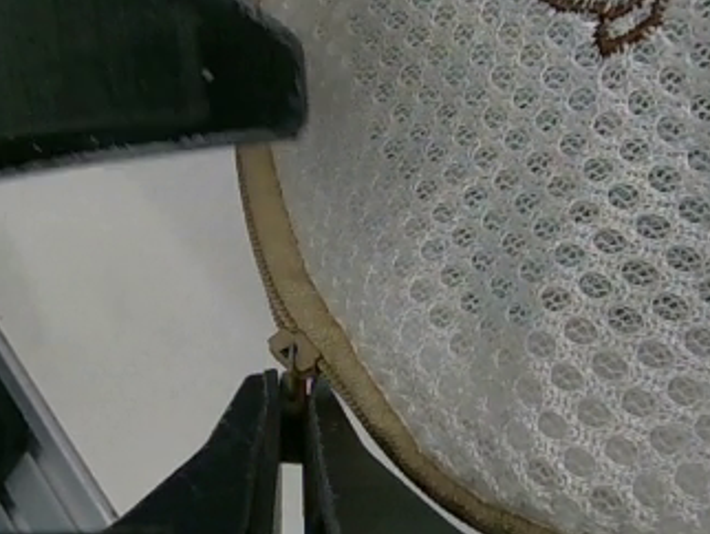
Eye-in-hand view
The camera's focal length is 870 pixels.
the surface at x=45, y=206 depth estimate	37 cm
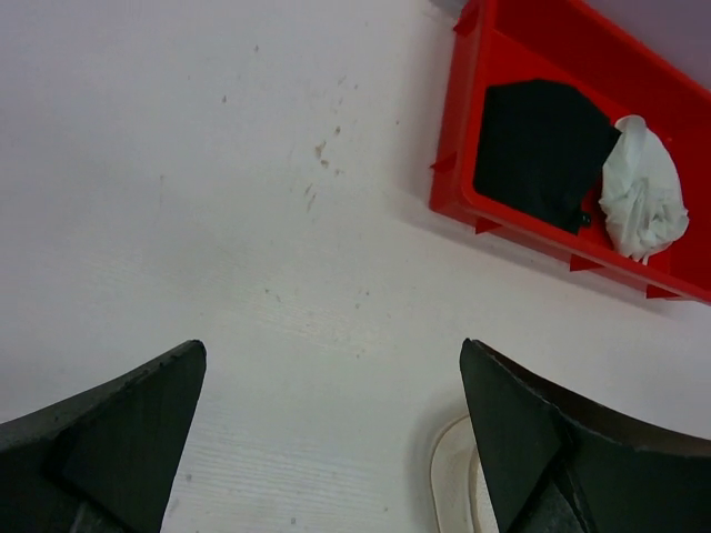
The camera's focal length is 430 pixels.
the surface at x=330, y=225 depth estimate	40 cm
